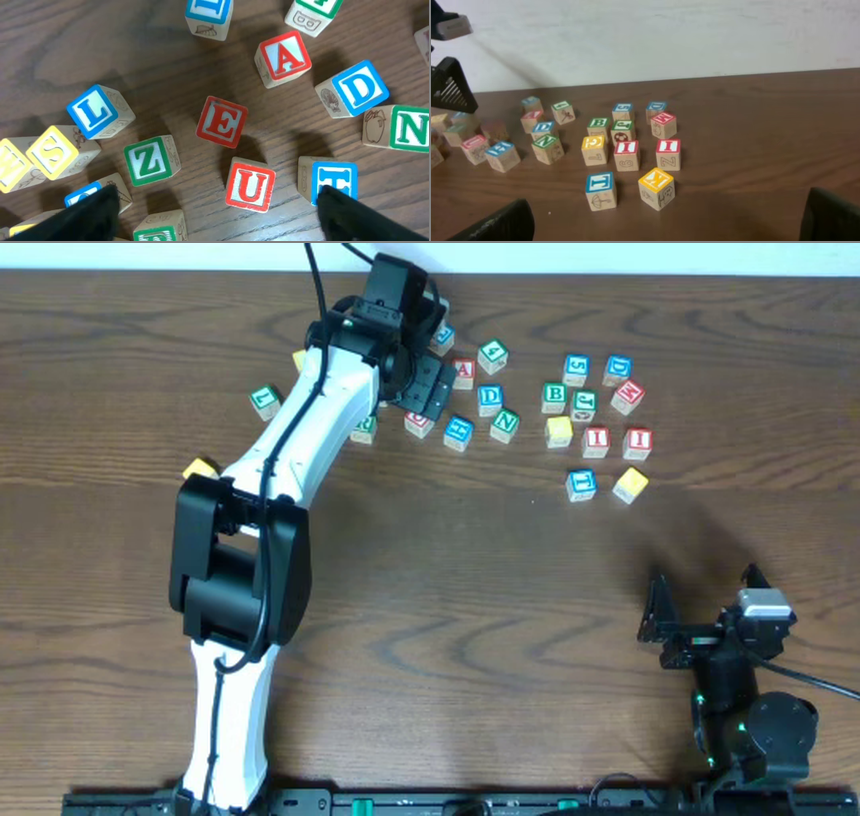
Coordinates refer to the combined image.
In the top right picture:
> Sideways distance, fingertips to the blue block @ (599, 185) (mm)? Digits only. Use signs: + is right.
-71
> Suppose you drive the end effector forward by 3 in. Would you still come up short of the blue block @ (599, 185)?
yes
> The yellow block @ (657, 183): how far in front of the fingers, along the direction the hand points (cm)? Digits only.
17.1
